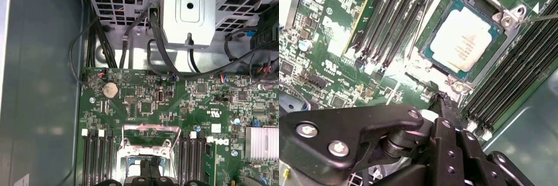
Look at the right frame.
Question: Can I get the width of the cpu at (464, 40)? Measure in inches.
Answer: About 2 inches

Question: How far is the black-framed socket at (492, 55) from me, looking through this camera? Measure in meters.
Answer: About 0.20 meters

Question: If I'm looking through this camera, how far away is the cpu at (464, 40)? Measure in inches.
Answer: About 8 inches

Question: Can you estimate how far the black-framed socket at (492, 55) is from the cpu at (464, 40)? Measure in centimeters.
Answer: About 3 centimeters

